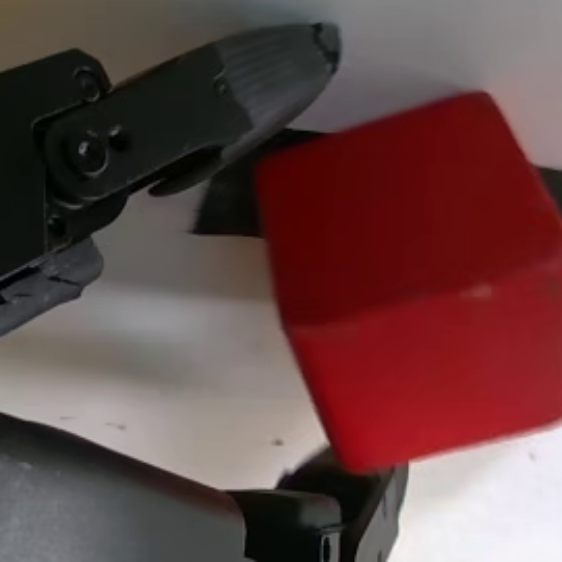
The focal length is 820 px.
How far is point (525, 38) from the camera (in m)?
0.149
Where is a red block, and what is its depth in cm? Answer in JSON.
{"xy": [415, 233], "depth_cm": 13.7}
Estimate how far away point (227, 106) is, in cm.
11.2
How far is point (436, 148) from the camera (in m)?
0.148
